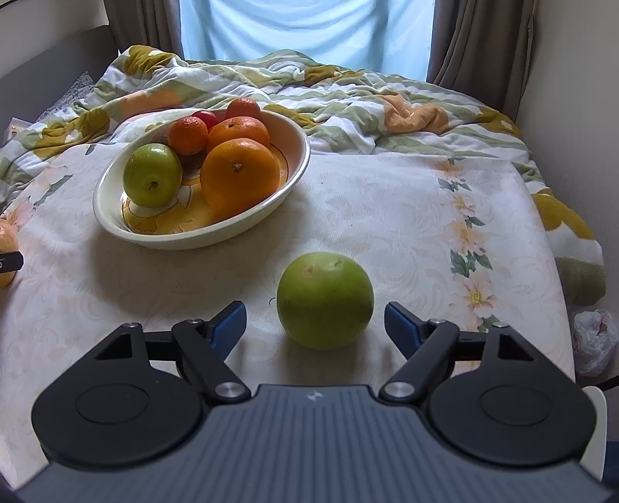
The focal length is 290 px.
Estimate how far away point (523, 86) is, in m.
0.843
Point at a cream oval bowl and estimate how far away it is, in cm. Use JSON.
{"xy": [298, 166], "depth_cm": 21.2}
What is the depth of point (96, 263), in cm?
18.9
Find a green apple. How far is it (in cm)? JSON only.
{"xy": [152, 174], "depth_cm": 19.2}
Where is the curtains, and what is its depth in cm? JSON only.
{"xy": [475, 42], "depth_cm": 85.7}
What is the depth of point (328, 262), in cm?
14.0
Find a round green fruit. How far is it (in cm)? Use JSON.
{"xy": [324, 300], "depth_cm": 13.1}
